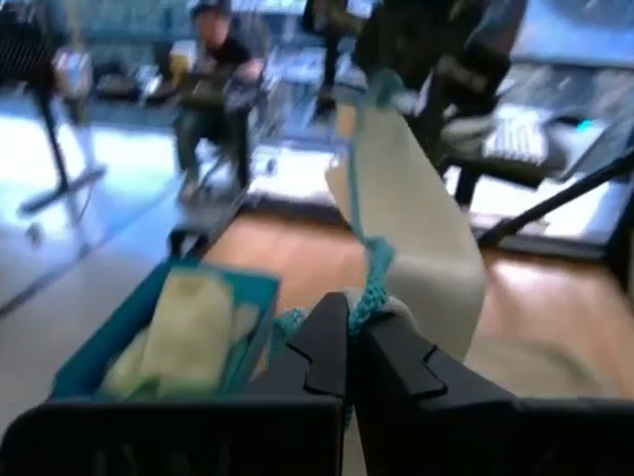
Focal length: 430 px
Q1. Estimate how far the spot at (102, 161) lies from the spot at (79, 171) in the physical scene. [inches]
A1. 9.5in

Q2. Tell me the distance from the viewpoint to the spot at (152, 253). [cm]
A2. 230.6cm

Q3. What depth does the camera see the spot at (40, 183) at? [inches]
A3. 116.2in

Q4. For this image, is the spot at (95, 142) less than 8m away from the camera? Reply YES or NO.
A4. YES

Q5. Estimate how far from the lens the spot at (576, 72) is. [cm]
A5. 297.2cm

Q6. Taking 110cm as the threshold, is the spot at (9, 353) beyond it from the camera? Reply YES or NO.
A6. YES

